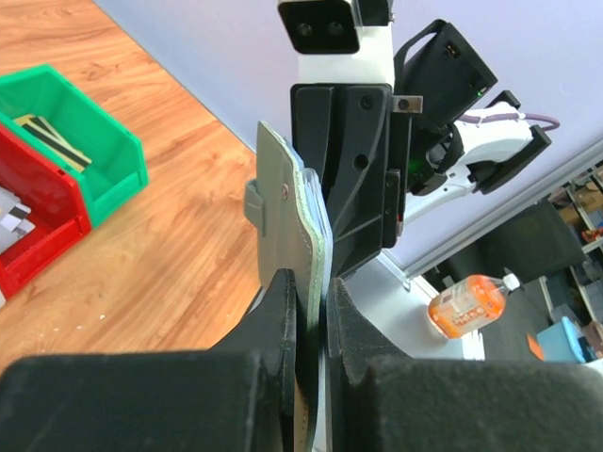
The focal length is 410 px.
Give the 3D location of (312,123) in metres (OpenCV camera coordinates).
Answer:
(0.006, -0.058, 0.231)

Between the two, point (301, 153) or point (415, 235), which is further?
point (415, 235)

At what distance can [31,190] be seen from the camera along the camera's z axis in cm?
44.7

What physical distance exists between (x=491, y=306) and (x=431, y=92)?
0.69 m

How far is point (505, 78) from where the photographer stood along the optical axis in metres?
0.71

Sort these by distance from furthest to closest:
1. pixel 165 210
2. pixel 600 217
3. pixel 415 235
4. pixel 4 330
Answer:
pixel 600 217, pixel 415 235, pixel 165 210, pixel 4 330

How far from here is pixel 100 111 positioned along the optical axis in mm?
525

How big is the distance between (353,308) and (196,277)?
49.4cm

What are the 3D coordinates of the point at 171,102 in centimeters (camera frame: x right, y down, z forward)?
(-24.1, -22.9, 76.2)

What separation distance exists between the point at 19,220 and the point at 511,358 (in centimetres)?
361.4

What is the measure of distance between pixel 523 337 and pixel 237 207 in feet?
12.49

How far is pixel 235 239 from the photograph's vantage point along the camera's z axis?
0.67 meters

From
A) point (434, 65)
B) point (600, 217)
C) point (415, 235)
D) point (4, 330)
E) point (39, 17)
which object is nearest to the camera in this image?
point (434, 65)

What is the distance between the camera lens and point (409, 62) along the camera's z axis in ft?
0.97

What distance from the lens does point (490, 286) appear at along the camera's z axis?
0.85m

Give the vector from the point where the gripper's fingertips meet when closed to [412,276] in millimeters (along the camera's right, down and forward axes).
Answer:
(261, 101, 816)

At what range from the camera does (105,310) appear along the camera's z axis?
463mm

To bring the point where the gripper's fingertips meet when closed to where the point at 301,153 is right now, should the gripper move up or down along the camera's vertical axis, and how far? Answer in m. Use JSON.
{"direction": "up", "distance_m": 0.061}

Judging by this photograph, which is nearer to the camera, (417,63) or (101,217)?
(417,63)

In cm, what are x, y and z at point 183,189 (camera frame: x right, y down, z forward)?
(-18.7, -5.7, 65.3)

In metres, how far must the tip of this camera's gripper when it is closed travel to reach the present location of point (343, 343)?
0.07

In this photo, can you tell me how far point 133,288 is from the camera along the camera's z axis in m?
0.50

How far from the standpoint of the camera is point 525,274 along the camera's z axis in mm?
2378

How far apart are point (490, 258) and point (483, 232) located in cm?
194.8

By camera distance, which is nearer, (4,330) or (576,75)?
(4,330)

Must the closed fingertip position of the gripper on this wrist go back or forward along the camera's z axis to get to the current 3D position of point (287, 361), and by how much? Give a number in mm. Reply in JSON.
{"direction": "back", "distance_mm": 78}

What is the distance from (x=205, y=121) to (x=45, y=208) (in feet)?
1.31
